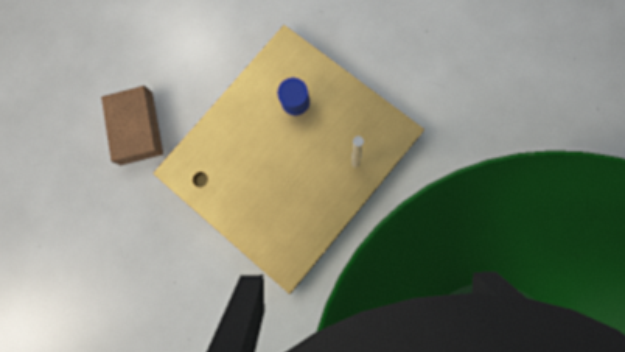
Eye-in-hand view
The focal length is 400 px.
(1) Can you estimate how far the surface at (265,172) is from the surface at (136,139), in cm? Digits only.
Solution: 9.8
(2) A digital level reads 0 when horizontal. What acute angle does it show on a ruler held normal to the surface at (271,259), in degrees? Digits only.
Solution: 90
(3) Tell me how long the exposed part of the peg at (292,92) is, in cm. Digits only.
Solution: 1.8
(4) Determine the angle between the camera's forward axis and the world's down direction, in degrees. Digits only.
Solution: 12
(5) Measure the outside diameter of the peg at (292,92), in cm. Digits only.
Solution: 2.1
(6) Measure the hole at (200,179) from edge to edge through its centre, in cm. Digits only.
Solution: 1.2
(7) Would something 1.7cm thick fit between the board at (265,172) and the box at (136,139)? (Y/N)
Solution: N.
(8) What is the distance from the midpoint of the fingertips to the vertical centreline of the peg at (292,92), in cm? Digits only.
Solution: 12.9
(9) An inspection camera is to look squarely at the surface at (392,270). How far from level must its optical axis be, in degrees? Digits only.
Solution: 38
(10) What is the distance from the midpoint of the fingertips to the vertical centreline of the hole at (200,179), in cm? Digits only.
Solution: 12.9
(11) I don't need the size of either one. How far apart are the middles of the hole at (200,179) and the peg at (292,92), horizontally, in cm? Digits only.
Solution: 8.9
